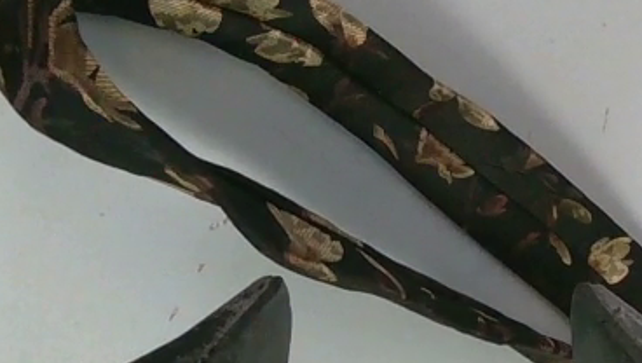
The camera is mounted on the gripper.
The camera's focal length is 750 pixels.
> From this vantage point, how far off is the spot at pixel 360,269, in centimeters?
About 20.8 centimeters
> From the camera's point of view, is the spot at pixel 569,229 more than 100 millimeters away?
Yep
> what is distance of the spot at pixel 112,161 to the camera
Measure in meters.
About 0.183 meters
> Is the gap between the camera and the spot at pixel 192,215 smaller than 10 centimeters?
Nope
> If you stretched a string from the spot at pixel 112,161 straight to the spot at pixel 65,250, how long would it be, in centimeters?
About 3.5 centimeters
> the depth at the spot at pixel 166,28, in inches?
About 7.7 inches
